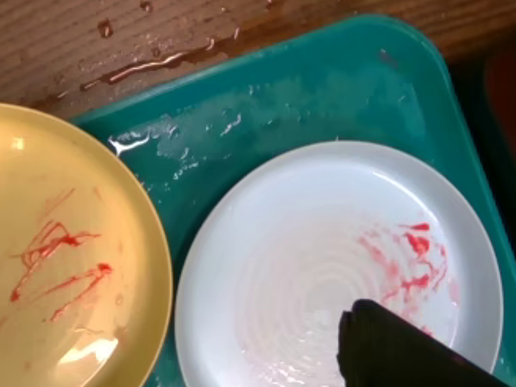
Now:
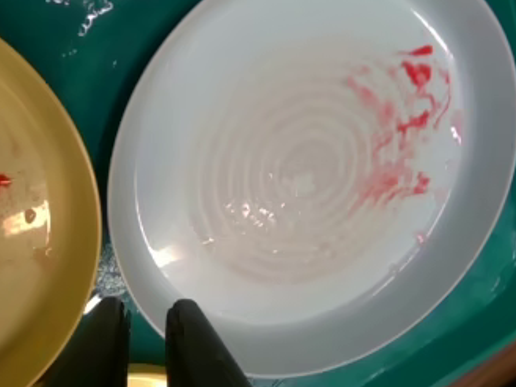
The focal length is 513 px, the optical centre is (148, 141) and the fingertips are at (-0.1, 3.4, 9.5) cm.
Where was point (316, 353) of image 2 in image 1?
out of view
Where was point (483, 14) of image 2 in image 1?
[465, 209]
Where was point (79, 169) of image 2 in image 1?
[161, 270]
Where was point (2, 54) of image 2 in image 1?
[129, 182]
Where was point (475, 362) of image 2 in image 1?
out of view
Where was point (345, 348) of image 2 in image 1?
out of view
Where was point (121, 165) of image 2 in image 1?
[189, 277]
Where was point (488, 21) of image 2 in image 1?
[469, 214]
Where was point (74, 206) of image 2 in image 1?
[151, 298]
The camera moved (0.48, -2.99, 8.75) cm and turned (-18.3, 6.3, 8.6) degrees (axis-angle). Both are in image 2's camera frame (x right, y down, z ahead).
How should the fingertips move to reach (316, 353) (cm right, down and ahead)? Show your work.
Same point in image 1: out of view, so can't triangulate
Estimated depth ≈ 24.1 cm
Right of the camera = (x - centre x) * depth / focal length = (316 - 148) * 24.1 / 513 = 7.9 cm
Down from the camera = (y - centre y) * depth / focal length = (353 - 141) * 24.1 / 513 = 10.0 cm
Offset = (right, down, depth) - fingertips = (7.9, 10.0, 24.1) - (-0.1, 3.4, 9.5) = (8.0, 6.6, 14.6) cm
Would the fingertips close on that exact spot? no
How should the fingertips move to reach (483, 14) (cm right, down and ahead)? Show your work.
Same point in image 1: (465, 209)
Lens distortion: small
Without the rotation = (465, 209) rotated by (18.3, -6.3, -8.6) degrees = (392, 2)
Parallax in x = 392 - 483 = -91 px
Pixels from centre = 392 - 148 = 244 px
Depth = (focal length * move right - pixels from centre * move ahead) / parallax = (513 * 0.48 - 244 * 8.75) / (-91) = (246.24 - 2135) / (-91) = -1888.76 / (-91) = 20.8 cm
Right of the camera ≈ 13.8 cm
Down from the camera ≈ -5.2 cm
Offset = (right, down, depth) - fingertips = (13.8, -5.2, 20.8) - (-0.1, 3.4, 9.5) = (13.9, -8.6, 11.3) cm
Would the fingertips close on that exact spot? no
